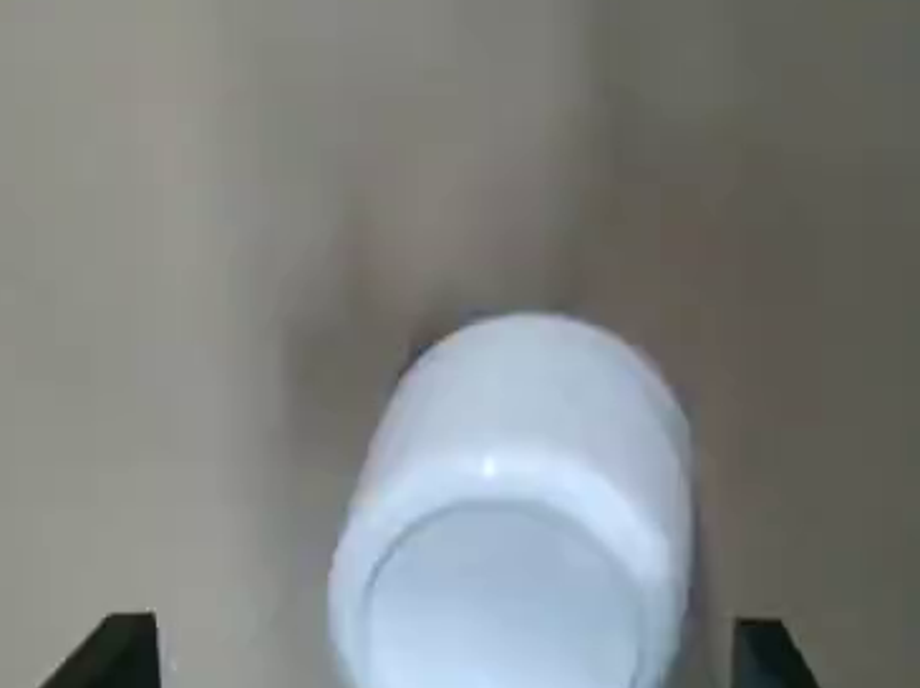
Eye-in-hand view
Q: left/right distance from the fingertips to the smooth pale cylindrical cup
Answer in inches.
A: Right by 0.4 inches.
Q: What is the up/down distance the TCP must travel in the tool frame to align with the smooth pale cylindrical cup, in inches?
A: Up by 0.8 inches.
